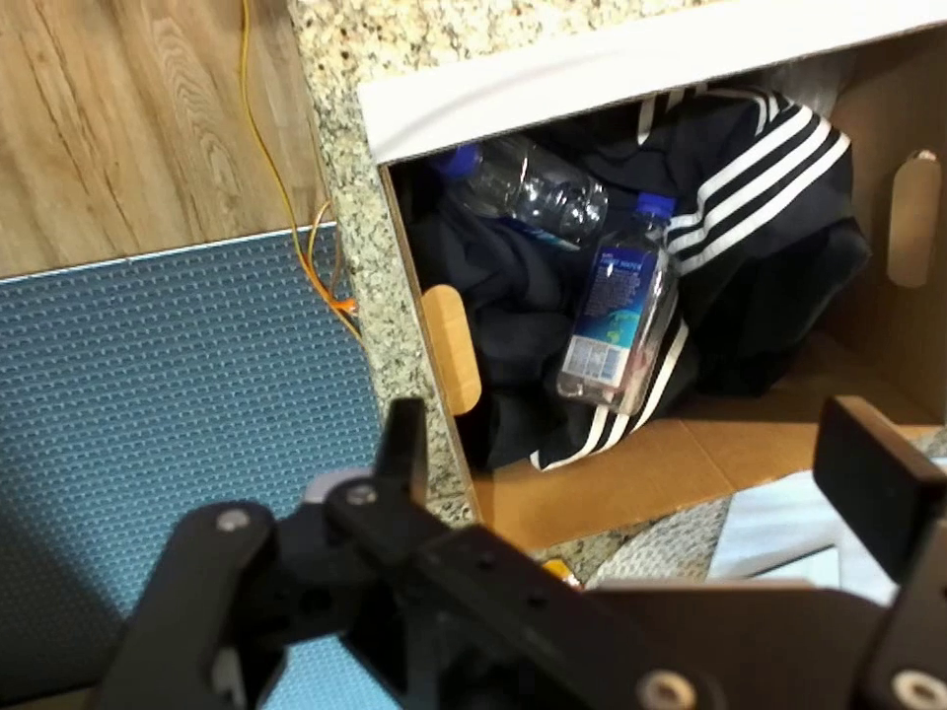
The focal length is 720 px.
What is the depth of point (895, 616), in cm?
8.2
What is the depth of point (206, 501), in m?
1.594
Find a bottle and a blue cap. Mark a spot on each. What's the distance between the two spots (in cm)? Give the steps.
Bottle: at (629, 292), depth ~ 54.0 cm
Blue cap: at (656, 205), depth ~ 54.5 cm
Difference in the image plane ~ 6.9 cm
Depth difference = 54.5 - 54.0 = 0.5 cm
Distance = sqrt(difference in the image plane**2 + depth difference**2) = sqrt(6.9**2 + 0.5**2) = 6.9 cm
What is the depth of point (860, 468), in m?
0.143
